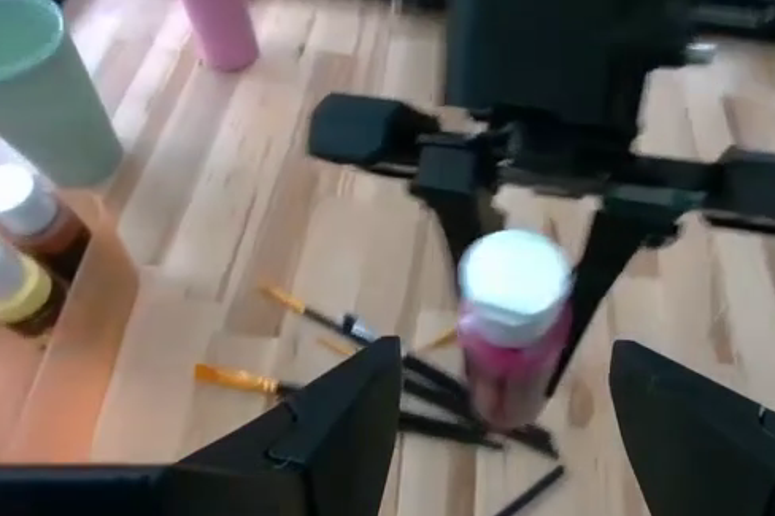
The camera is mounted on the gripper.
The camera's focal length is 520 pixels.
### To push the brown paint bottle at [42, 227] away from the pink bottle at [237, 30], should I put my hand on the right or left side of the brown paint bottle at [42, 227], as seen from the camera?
right

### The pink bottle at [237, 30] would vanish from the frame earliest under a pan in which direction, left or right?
right

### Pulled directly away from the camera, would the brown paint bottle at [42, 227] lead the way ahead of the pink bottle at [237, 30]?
no

